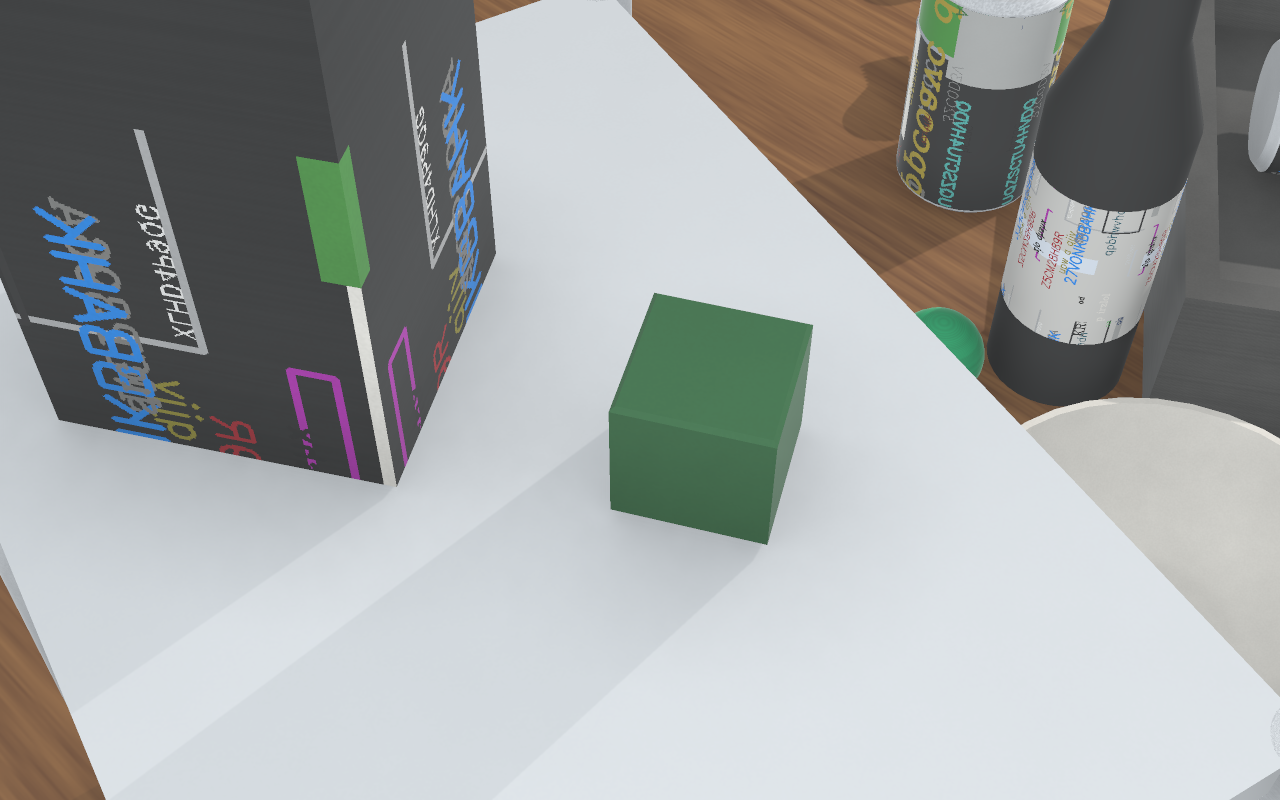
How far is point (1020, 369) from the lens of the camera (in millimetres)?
716

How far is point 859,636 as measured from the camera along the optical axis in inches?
12.58

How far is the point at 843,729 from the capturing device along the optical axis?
307mm

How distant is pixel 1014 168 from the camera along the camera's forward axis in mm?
780

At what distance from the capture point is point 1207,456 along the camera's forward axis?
662mm

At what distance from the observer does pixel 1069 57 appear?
0.88 metres

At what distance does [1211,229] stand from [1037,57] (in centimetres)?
11.0

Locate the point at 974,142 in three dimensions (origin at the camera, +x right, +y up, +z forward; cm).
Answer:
(15.4, 11.8, 76.3)

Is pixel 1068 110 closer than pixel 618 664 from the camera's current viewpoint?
No

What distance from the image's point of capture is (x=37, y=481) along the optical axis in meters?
0.34

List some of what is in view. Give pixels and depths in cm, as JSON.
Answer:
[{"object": "block", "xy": [708, 417], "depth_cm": 31.2}]

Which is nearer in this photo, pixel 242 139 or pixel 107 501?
pixel 242 139

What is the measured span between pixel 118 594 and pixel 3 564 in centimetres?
17.6

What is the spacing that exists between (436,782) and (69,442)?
0.12 metres

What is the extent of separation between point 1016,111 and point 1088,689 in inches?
19.03

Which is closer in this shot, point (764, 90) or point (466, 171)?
point (466, 171)

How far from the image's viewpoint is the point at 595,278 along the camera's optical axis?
0.38m

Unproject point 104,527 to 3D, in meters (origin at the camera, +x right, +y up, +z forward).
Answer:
(-0.108, -0.026, 0.336)
